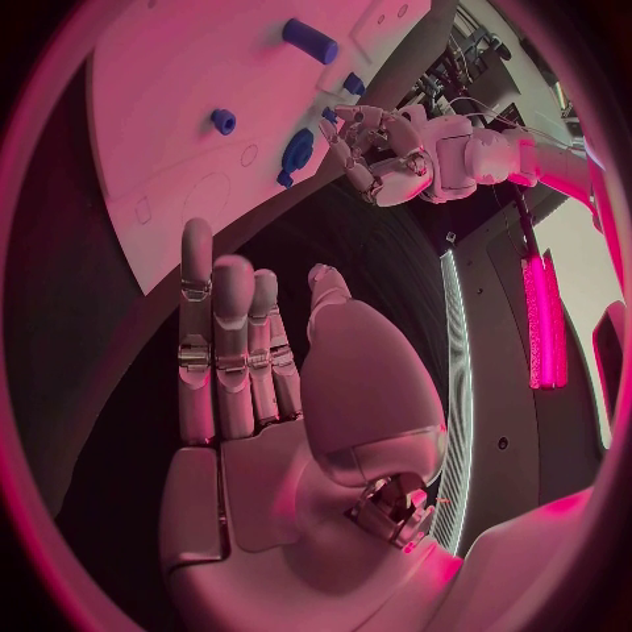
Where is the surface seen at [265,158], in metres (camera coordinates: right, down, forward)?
(-0.058, -0.157, 0.185)

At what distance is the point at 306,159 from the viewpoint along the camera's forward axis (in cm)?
23.7

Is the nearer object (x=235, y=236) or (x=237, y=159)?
(x=237, y=159)

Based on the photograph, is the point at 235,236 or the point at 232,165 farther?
the point at 235,236

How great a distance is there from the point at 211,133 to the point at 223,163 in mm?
44

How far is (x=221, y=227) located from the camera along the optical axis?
21.4 centimetres

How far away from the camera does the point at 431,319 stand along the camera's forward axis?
5.093ft

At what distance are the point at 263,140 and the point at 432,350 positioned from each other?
179.5cm

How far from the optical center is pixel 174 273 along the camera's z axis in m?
0.19

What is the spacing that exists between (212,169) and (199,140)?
0.137 feet

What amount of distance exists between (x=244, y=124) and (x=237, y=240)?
0.20 metres

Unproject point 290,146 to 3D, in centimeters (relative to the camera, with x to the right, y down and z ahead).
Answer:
(-2.9, -18.6, 20.2)

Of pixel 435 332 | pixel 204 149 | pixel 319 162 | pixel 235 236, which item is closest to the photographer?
pixel 204 149

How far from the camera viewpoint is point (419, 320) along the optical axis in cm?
140.3

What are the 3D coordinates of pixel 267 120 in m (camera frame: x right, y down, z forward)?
(-0.044, -0.158, 0.135)

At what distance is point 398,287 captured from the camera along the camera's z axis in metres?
1.32

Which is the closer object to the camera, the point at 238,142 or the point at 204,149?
the point at 204,149

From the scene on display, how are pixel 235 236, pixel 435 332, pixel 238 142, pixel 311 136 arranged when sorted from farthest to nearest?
1. pixel 435 332
2. pixel 235 236
3. pixel 311 136
4. pixel 238 142

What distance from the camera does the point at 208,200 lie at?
15.3 cm

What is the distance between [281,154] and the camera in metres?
0.21

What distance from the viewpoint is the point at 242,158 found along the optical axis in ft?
0.50

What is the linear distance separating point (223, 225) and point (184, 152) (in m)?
0.14
